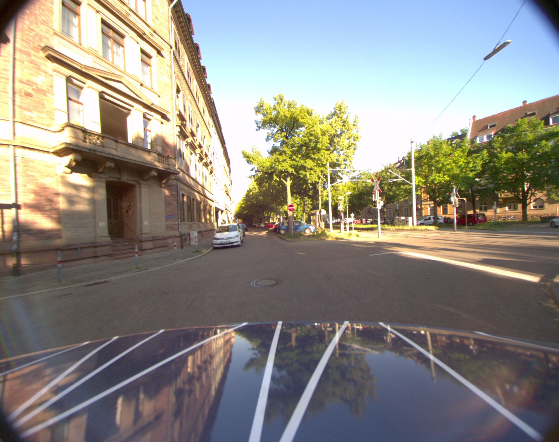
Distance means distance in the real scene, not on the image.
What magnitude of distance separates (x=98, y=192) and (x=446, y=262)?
1444 cm

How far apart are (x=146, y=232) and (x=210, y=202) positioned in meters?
13.6

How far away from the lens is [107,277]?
6.95 metres

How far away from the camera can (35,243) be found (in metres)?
7.24

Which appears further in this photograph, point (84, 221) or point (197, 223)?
point (197, 223)

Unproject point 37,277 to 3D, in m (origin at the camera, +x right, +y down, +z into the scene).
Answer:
(-8.65, 1.94, 6.99)

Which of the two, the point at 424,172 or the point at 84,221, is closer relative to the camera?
the point at 84,221

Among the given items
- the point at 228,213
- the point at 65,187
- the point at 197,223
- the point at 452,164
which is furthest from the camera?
the point at 228,213

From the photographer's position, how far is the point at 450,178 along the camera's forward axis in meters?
23.1

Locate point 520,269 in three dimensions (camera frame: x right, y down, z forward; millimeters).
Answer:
(7059, 1370, 5766)

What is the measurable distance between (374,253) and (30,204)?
13737 millimetres

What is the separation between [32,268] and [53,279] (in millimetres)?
1271

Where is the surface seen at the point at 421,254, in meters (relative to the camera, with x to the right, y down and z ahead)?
(5.96, 1.33, 8.33)

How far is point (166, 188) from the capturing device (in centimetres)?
1214

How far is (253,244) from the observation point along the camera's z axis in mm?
14775

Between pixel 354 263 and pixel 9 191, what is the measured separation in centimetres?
1221

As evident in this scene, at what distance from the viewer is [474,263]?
6.66 metres

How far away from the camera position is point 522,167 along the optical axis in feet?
91.1

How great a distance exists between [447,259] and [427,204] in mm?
53098

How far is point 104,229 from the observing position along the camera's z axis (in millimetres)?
8996

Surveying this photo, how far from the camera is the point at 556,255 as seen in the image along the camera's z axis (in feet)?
24.8

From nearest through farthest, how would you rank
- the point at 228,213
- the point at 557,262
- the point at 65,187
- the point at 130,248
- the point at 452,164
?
the point at 557,262 → the point at 65,187 → the point at 130,248 → the point at 452,164 → the point at 228,213

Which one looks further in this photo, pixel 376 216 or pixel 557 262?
pixel 376 216
